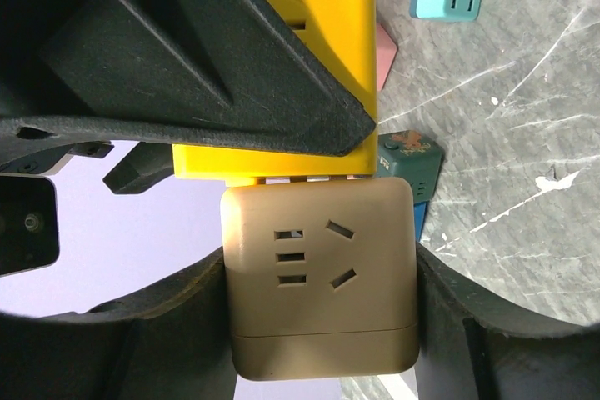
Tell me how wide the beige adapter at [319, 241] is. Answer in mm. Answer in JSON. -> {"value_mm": 54}
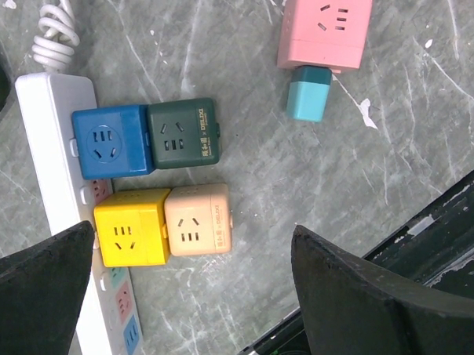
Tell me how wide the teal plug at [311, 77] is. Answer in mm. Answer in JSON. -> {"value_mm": 34}
